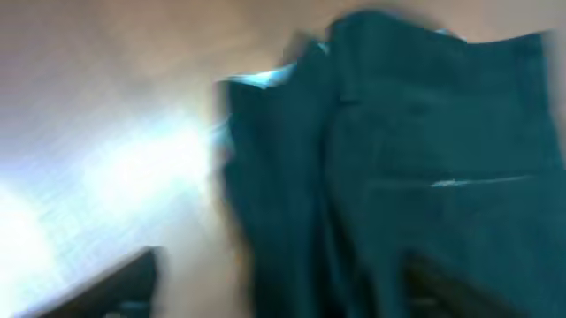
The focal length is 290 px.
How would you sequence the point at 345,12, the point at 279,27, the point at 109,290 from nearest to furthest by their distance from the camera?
the point at 109,290 → the point at 279,27 → the point at 345,12

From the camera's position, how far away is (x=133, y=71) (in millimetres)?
209

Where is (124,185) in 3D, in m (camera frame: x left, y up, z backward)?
(0.107, -0.018, -0.192)

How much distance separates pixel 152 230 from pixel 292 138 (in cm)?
11.7

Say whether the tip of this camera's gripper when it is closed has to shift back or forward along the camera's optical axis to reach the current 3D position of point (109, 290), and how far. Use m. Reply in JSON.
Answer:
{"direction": "back", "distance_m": 0.028}

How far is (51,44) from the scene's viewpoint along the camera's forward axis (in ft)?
0.65

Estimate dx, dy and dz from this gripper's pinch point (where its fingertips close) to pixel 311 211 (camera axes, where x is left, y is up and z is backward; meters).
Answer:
(-0.021, -0.004, -0.114)

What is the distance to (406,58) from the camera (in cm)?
25.9

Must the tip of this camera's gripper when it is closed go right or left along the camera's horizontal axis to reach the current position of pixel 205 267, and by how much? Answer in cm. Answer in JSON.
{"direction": "left", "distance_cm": 5.3}

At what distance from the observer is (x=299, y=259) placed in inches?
7.93

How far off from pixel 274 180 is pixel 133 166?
98mm

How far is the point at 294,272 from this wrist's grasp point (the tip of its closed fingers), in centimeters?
11.4

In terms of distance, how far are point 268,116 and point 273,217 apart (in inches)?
2.99

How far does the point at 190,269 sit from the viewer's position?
0.635ft

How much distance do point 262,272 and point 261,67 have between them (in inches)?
6.41

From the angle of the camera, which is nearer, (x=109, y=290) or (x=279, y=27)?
(x=109, y=290)

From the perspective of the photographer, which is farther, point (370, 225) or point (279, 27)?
point (279, 27)

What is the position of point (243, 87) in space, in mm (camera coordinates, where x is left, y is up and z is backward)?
(32, 58, -229)

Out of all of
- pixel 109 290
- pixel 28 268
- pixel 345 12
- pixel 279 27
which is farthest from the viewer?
pixel 345 12

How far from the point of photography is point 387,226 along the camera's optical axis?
21.8 centimetres

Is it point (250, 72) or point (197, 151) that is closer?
point (197, 151)

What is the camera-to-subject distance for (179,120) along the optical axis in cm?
21.2

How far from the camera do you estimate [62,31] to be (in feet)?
0.66

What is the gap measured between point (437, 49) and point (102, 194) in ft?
0.99

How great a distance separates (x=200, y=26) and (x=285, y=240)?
0.600ft

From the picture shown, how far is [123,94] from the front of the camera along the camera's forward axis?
0.20m

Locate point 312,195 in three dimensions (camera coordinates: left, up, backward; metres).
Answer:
(-0.021, -0.026, -0.211)
